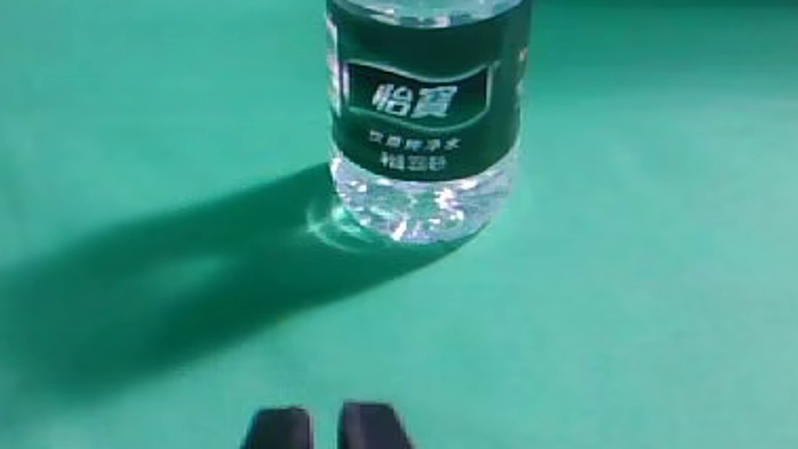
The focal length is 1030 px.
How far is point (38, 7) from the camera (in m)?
0.466
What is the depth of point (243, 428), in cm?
28.1
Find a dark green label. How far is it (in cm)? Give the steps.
Location: (424, 100)
Edge pixels: (330, 89), (518, 85)
Apparent span = √((518 − 330)² + (89 − 85)²) = 188 px
True span ≈ 5.4 cm
Depth = focal length × true span ÷ apparent span = 1030 × 5.4 ÷ 188 = 29.6 cm
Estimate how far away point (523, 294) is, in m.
0.312
